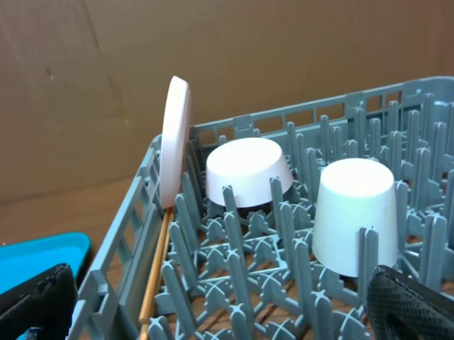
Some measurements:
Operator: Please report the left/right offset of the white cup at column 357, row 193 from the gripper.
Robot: right by 105 millimeters
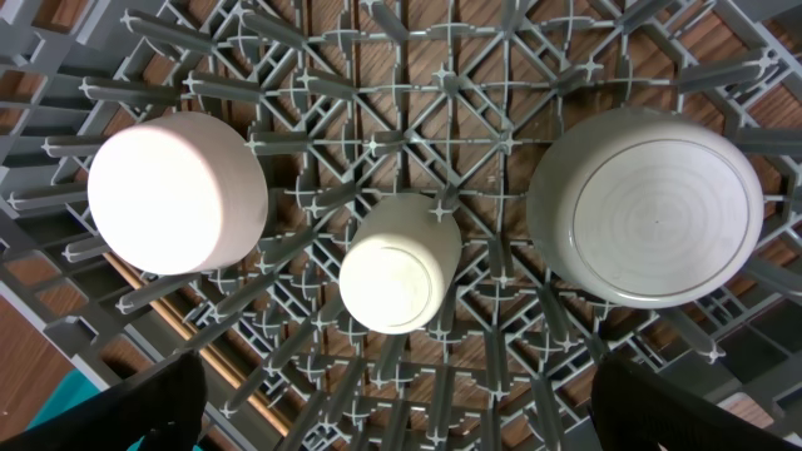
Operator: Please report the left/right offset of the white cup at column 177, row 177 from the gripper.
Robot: left by 139 millimeters
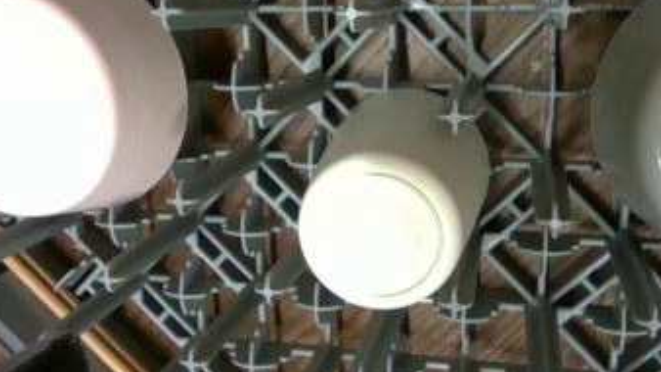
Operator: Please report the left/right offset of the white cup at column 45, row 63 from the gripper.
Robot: left by 139 millimeters
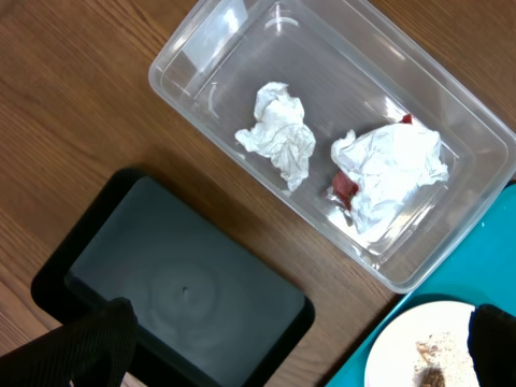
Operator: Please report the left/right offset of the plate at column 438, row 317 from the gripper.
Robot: right by 160 millimeters
